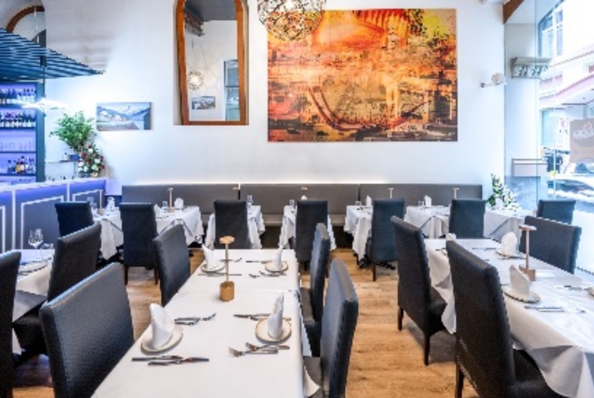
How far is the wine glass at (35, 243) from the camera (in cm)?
298.6
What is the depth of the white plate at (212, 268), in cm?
248.7
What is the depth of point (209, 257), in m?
2.506
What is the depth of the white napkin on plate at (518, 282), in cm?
198.2
